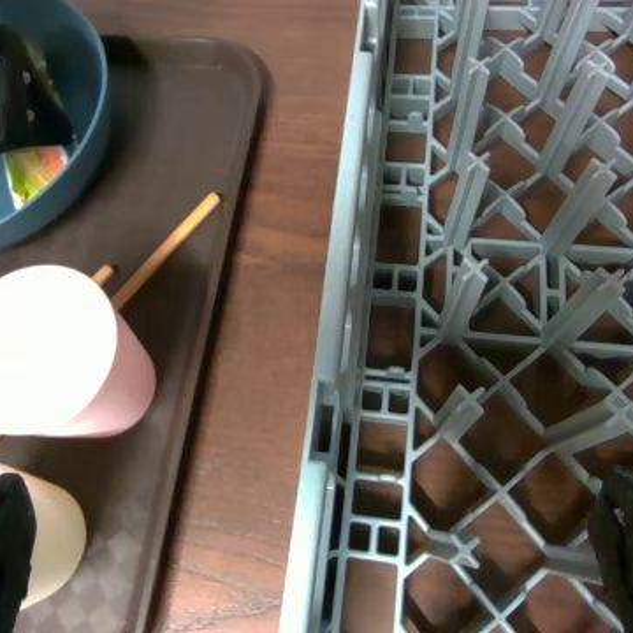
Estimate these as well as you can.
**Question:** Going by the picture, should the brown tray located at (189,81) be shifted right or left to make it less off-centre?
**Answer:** right

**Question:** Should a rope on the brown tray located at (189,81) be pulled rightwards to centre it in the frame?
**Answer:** yes

